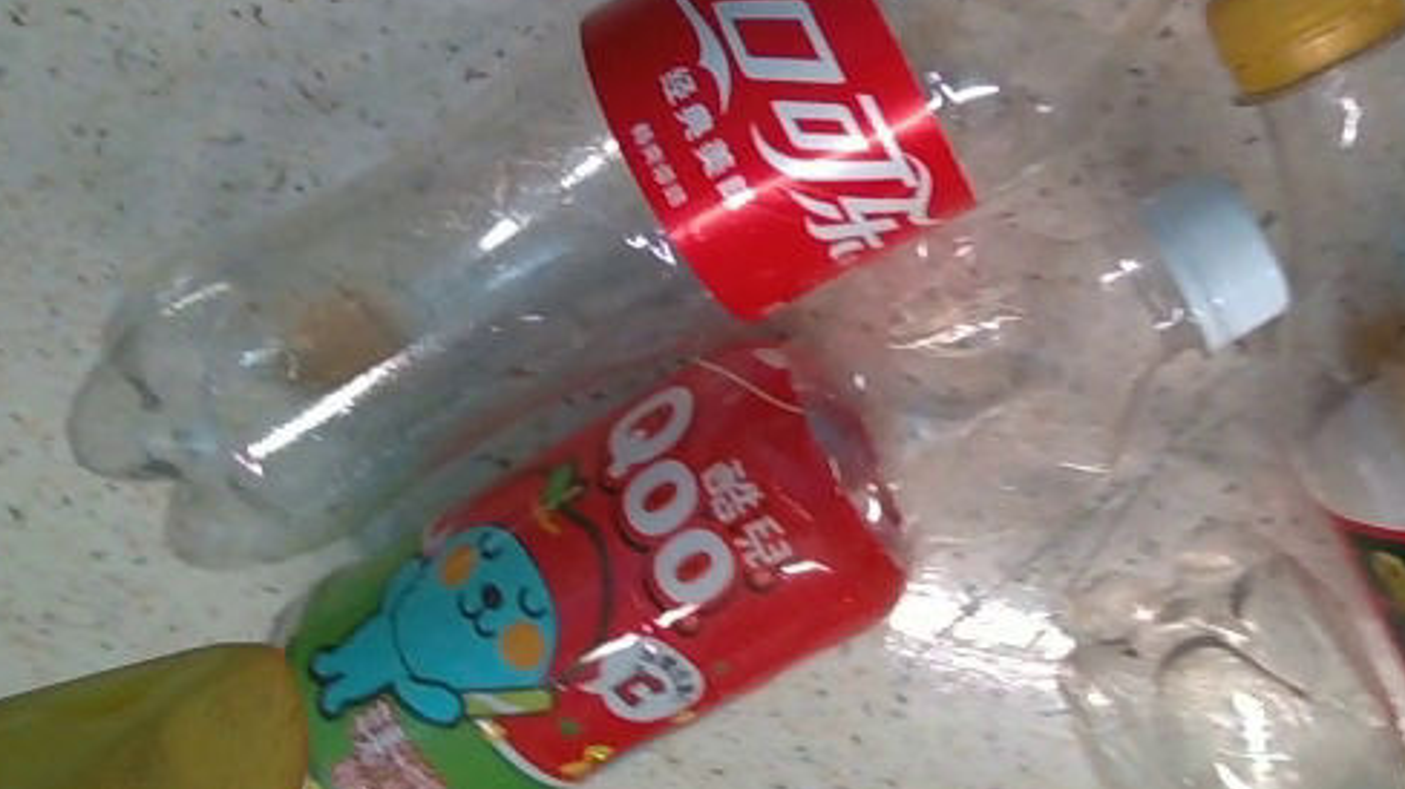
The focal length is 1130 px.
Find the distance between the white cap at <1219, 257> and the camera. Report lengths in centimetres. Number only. 19
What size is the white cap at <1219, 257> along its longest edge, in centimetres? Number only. 3
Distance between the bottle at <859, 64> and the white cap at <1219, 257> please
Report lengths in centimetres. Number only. 7
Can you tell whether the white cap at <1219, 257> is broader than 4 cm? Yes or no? no
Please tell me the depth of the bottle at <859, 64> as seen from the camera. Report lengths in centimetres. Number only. 17
